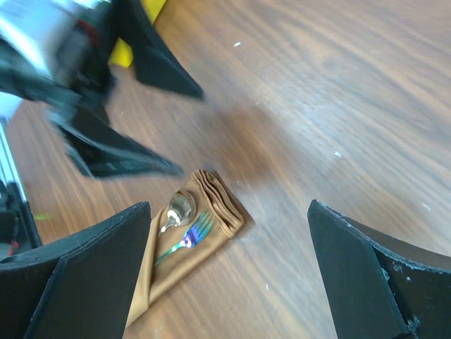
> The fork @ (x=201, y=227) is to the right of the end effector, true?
No
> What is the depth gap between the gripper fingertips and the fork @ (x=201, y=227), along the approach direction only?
~8.1 cm
